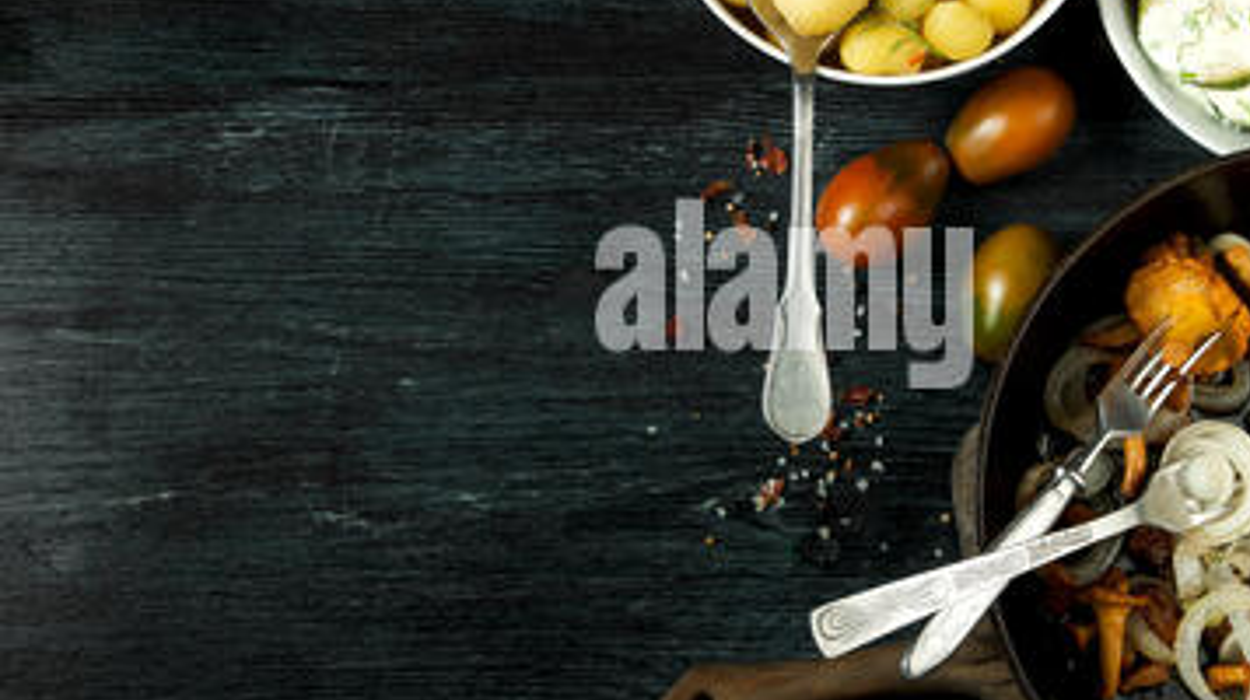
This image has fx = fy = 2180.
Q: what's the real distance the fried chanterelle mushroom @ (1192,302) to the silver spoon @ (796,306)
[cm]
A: approximately 13.7 cm
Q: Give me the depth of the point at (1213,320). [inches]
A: approximately 28.6 in
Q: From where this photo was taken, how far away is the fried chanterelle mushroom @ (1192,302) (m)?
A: approximately 0.725 m
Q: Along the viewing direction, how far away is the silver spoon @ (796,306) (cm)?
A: approximately 76.3 cm
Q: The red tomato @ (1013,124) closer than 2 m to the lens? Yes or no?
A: yes
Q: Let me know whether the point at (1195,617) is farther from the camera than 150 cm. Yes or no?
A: no
